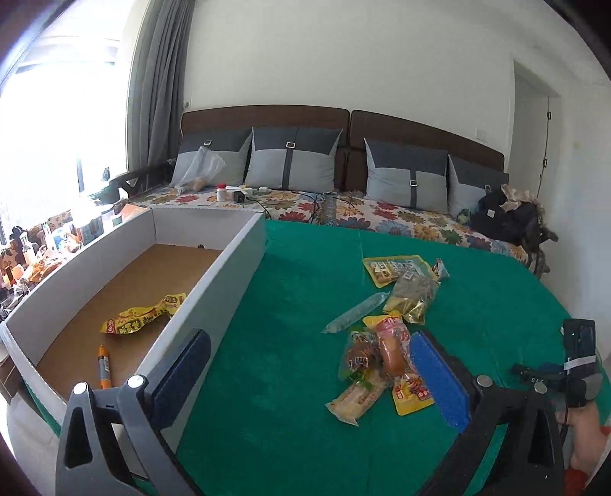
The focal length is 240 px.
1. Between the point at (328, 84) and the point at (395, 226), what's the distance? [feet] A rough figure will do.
4
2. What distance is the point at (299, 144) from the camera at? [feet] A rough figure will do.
4
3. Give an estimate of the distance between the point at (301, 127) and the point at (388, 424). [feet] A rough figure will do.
5
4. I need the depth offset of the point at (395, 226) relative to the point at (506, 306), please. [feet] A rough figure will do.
2
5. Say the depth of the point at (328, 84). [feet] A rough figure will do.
4
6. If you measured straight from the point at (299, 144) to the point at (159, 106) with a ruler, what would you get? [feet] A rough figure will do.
4
